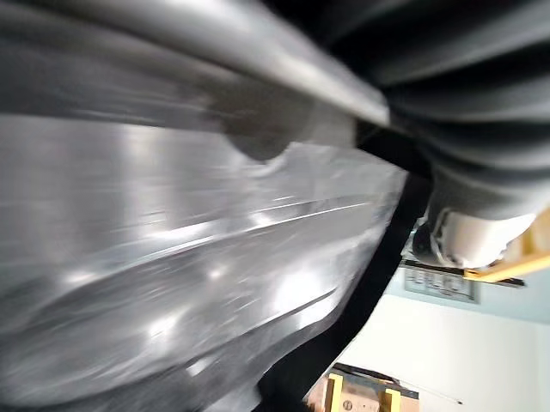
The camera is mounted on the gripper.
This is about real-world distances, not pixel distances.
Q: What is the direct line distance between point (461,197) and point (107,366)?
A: 10.5 cm
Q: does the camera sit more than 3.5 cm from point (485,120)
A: Yes
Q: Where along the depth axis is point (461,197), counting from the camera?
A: 6.8 cm
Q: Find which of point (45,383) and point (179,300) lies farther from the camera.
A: Point (179,300)
